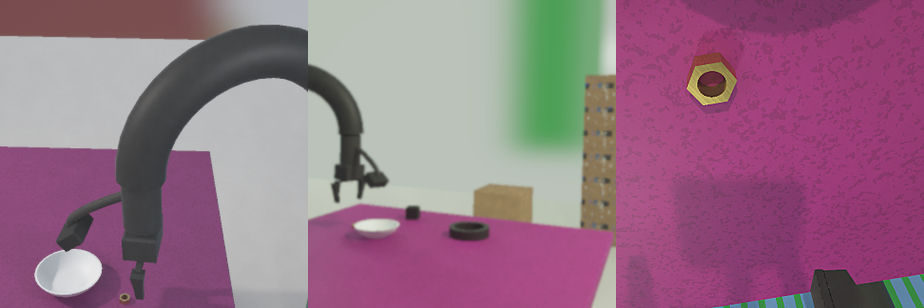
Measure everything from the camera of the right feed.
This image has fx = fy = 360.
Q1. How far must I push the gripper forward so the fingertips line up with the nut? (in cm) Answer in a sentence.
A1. Along where the gripper points, the separation between its tips and the nut is 6.1cm.

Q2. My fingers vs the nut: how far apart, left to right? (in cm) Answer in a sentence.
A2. The arm's lateral step to align the jaws with the nut is 0.8cm to the right.

